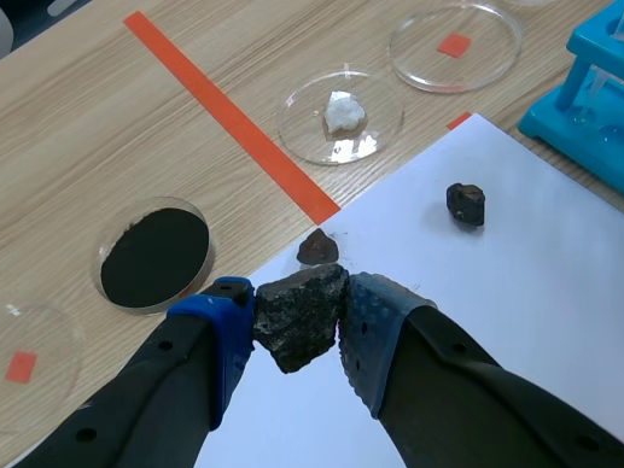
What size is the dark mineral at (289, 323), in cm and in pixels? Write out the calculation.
Physical size ≈ 2.7 cm
Endpoints: (253, 337), (345, 303)
Size in pixels = √((345 − 253)² + (337 − 303)²) = 98 px
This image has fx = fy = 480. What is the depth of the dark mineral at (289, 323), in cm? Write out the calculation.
Distance from the camera = focal length × physical size / size in pixels = 480 × 2.7 / 98 = 13.2 cm
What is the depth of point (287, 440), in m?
0.263
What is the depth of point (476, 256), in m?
0.284
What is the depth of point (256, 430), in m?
0.269
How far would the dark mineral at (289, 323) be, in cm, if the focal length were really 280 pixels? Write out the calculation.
Distance from the camera = focal length × physical size / size in pixels = 280 × 2.7 / 98 = 7.7 cm
